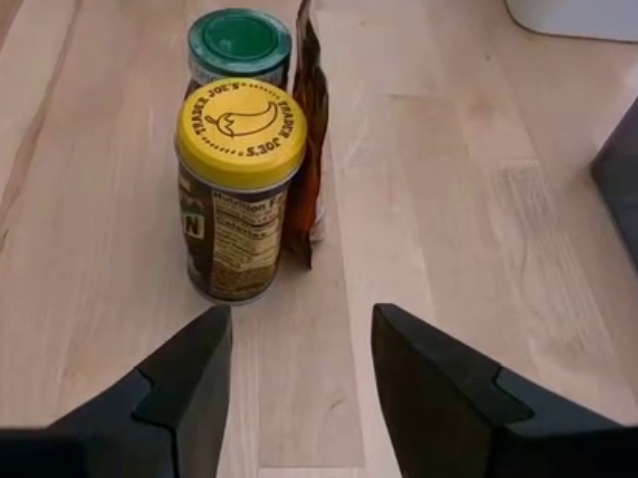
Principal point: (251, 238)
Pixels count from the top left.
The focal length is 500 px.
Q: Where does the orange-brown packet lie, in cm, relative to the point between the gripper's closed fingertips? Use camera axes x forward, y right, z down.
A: (9.5, 1.3, -4.6)
